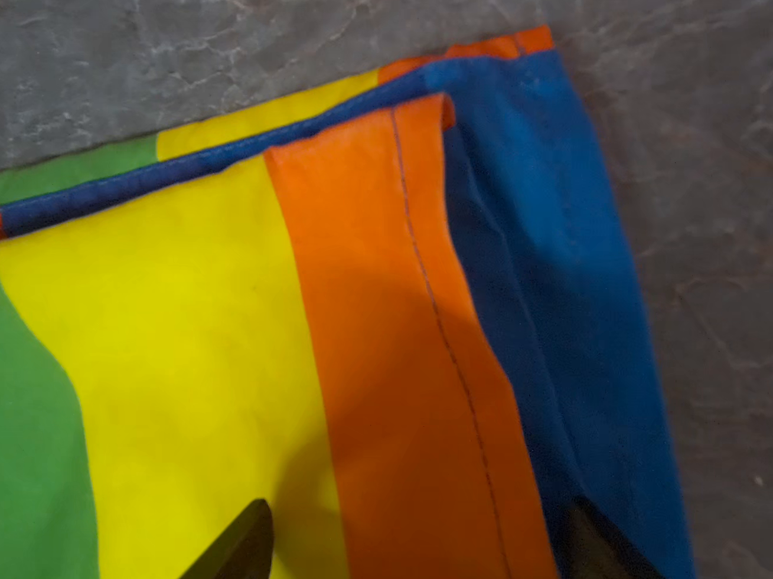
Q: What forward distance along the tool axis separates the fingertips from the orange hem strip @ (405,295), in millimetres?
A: 15
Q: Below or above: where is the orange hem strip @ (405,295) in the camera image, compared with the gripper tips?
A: above
